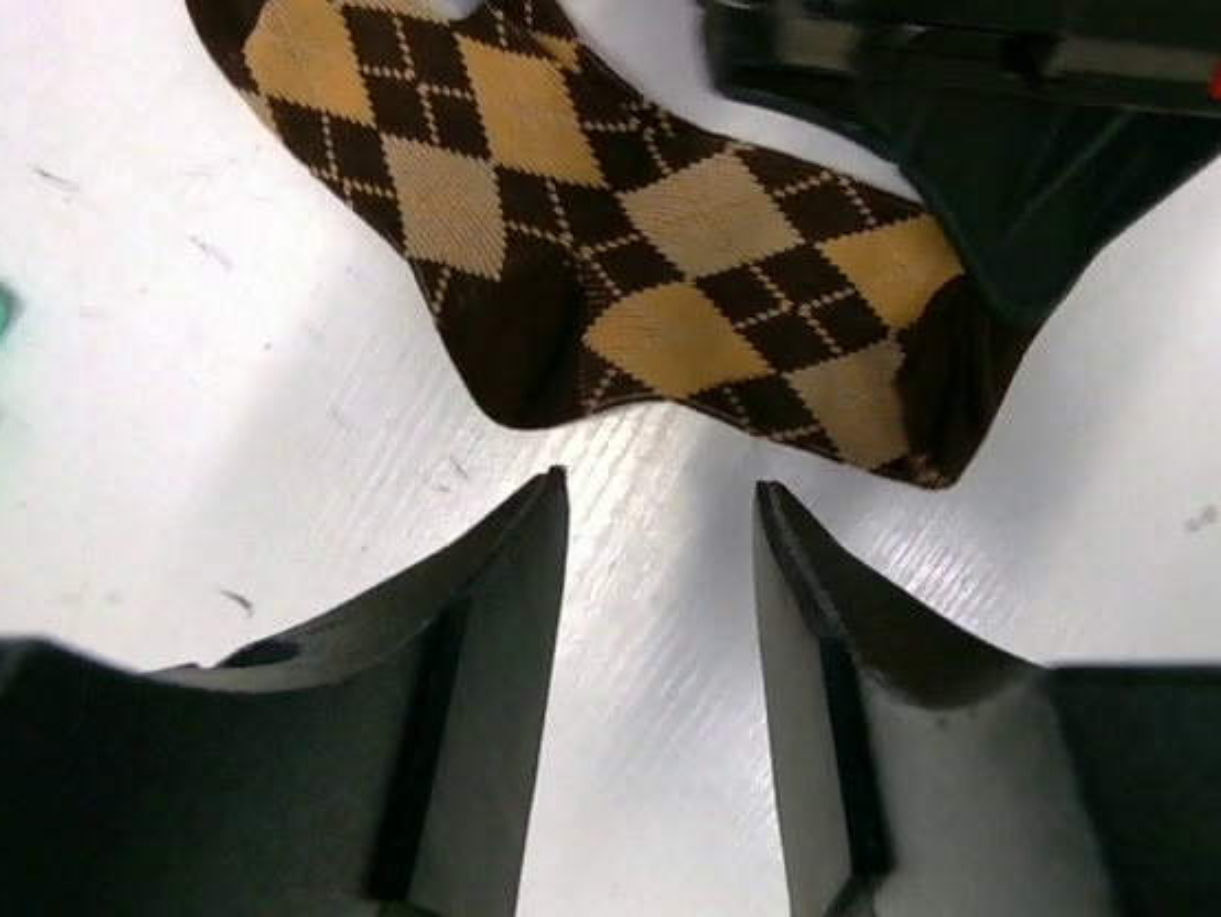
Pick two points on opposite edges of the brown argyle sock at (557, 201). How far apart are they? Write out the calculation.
Real span ≈ 9.6 cm
Opposite edges: (456, 367), (629, 86)
Span in the image = sqrt((629 - 456)^2 + (367 - 86)^2) = 330 px
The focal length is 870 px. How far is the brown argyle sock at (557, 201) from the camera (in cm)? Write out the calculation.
Distance = focal length * real span / span in the image = 870 * 9.6 / 330 = 25.3 cm
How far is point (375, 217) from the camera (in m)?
0.251
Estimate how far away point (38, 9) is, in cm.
27.0
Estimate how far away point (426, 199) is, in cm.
25.0
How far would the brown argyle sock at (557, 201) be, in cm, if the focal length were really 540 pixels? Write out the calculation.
Distance = focal length * real span / span in the image = 540 * 9.6 / 330 = 15.7 cm
